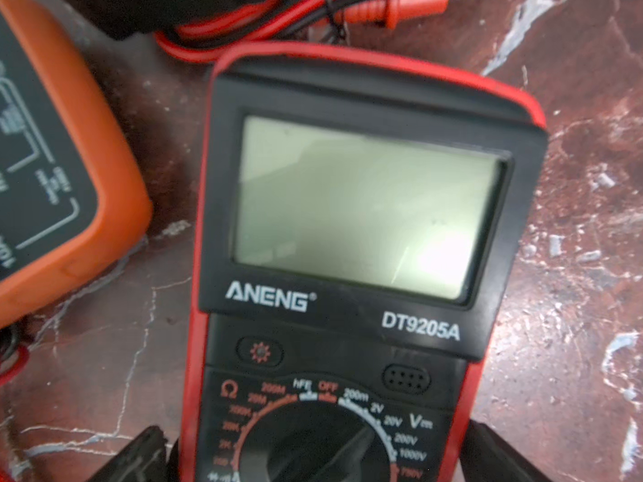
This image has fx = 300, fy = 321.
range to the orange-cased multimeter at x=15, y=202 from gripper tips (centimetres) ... 10.5
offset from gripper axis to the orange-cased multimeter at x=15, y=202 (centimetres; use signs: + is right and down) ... [-8.0, -6.5]
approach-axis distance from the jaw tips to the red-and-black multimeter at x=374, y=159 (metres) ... 0.011
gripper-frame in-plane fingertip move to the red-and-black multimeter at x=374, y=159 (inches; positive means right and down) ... [0.5, -3.0]
